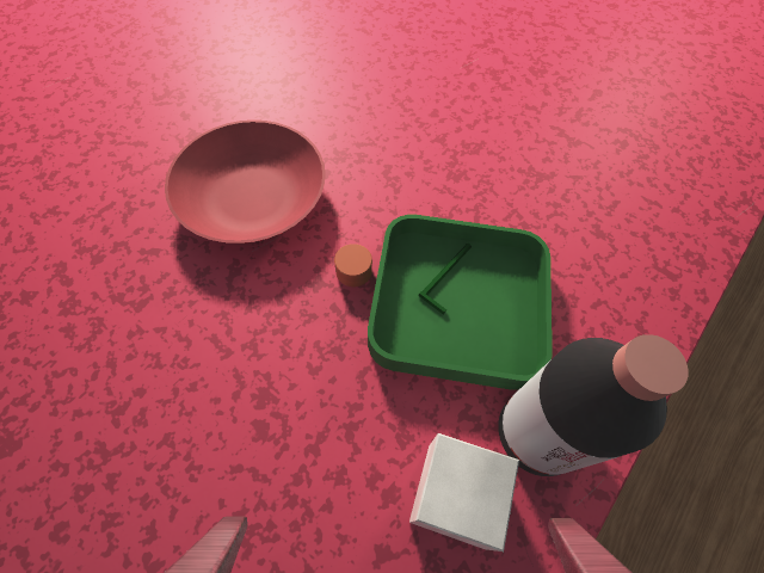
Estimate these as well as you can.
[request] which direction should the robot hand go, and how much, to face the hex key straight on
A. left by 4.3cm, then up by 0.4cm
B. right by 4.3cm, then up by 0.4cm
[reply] B
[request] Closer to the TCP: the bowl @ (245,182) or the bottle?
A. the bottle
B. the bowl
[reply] A
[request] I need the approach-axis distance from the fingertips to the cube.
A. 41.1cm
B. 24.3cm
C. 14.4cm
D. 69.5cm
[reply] C
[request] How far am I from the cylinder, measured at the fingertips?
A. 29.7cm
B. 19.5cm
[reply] A
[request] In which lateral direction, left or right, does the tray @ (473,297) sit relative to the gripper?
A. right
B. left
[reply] A
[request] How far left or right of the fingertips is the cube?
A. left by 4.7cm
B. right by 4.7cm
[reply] B
